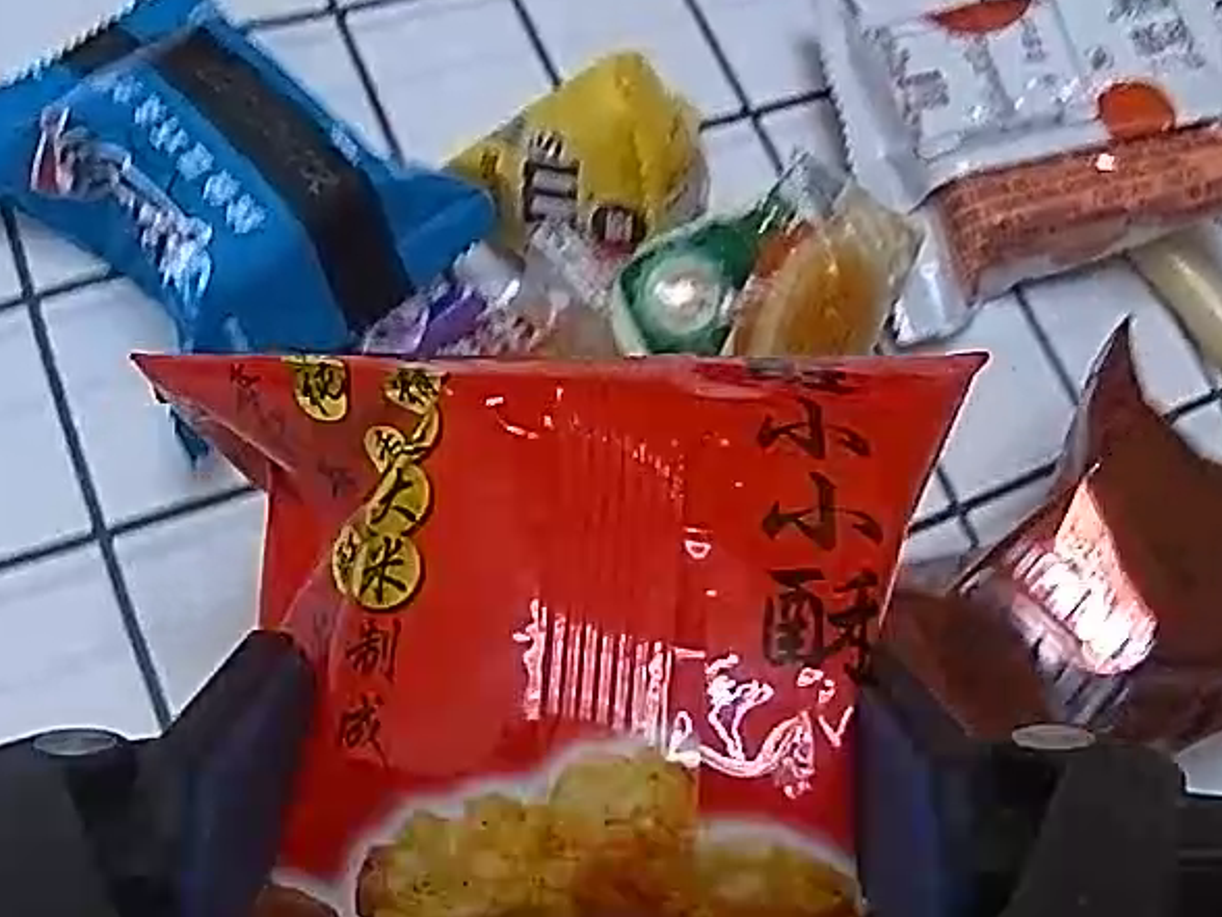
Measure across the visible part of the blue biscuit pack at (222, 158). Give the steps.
True size ≈ 4.3 cm
Opposite edges: (136, 279), (286, 71)
Size in pixels = √((286 − 136)² + (279 − 71)²) = 256 px
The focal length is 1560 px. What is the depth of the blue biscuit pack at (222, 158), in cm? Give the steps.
Depth = focal length × true size / size in pixels = 1560 × 4.3 / 256 = 26.2 cm
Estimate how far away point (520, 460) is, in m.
0.143
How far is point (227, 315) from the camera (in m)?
0.241
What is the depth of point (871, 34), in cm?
31.4
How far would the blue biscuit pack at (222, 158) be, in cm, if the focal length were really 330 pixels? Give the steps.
Depth = focal length × true size / size in pixels = 330 × 4.3 / 256 = 5.5 cm
